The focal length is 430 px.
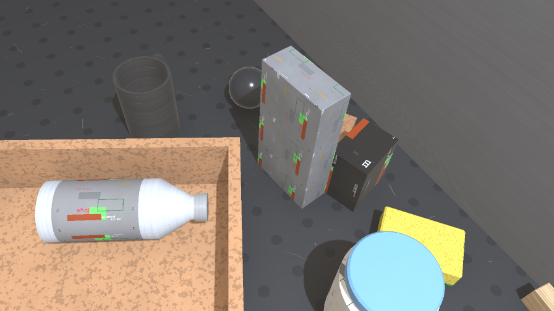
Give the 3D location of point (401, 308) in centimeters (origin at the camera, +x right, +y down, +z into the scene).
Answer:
(9.6, 11.8, 33.4)

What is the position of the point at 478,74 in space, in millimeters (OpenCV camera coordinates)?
(308, -124, 665)

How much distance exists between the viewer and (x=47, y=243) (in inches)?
18.34

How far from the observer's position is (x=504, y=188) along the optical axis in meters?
0.71

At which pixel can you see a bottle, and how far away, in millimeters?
(114, 210), 428 millimeters

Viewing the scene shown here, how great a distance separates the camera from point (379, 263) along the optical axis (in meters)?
0.35

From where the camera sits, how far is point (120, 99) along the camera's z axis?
1.644 ft

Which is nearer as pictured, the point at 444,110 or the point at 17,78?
the point at 17,78

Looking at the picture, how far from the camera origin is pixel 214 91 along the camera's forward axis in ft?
2.06

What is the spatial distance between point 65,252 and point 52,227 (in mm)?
49

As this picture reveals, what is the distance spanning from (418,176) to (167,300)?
336mm

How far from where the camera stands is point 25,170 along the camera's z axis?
0.48 meters

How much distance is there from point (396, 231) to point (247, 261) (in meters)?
0.16

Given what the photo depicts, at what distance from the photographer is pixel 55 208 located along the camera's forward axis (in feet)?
1.39

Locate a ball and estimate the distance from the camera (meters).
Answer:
[246, 87], 0.567 meters

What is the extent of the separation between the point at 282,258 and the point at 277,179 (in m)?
0.10

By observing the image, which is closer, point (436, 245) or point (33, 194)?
point (436, 245)

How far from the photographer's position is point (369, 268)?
352 mm

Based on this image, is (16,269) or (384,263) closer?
(384,263)

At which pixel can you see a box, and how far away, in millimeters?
(298, 124), 424 millimeters
